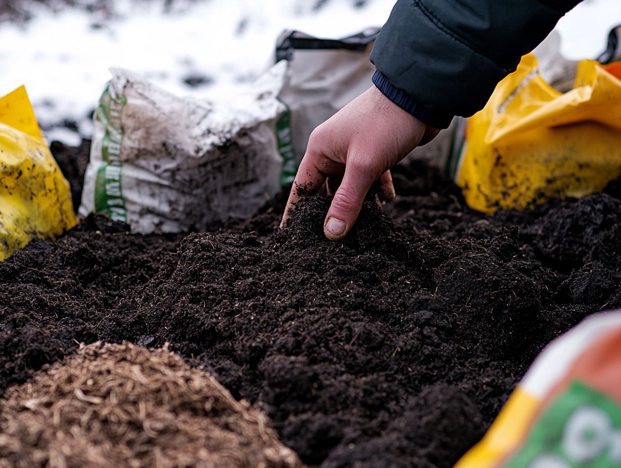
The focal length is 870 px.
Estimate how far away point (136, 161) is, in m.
1.18
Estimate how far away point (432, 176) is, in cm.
132.6
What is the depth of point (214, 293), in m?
0.85
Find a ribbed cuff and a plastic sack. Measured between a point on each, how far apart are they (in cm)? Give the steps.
Ribbed cuff: at (410, 103), depth ≈ 88.1 cm
Plastic sack: at (182, 154), depth ≈ 116.8 cm
Difference across the image ≈ 27.5 cm
Depth difference = 116.8 - 88.1 = 28.7 cm
Distance = √(difference across the image² + depth difference²) = √(27.5² + 28.7²) = 39.7 cm
